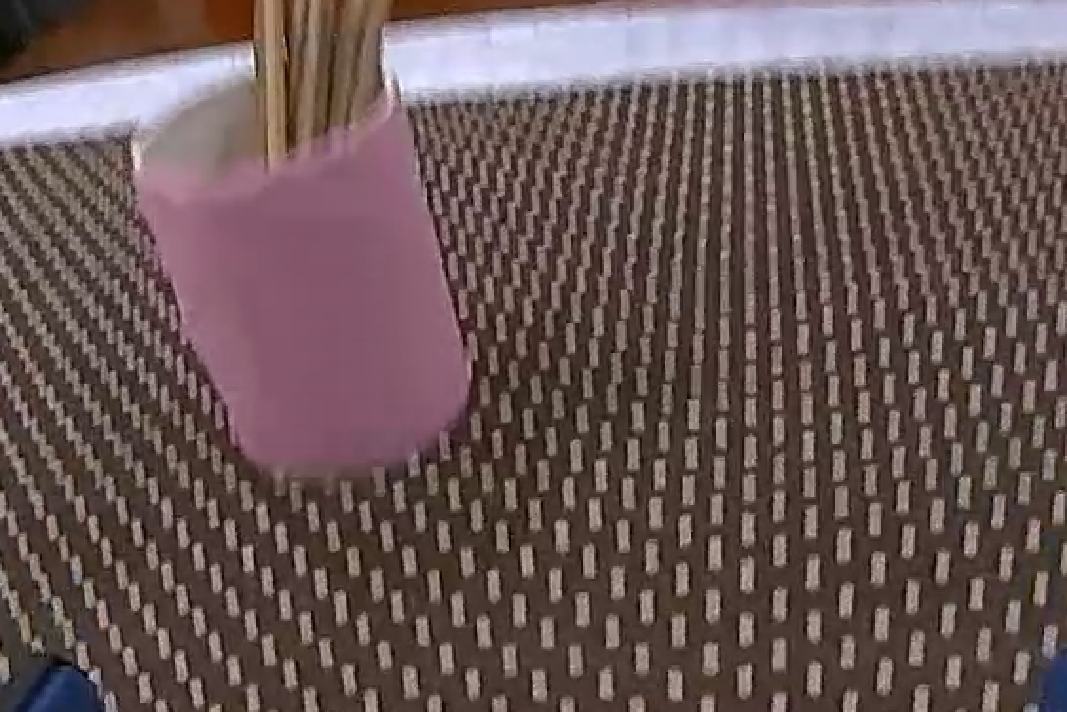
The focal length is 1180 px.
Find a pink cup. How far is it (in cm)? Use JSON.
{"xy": [306, 272], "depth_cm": 31.8}
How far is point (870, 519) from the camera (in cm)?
31.1
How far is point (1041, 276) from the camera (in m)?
0.38
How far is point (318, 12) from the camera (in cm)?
33.7
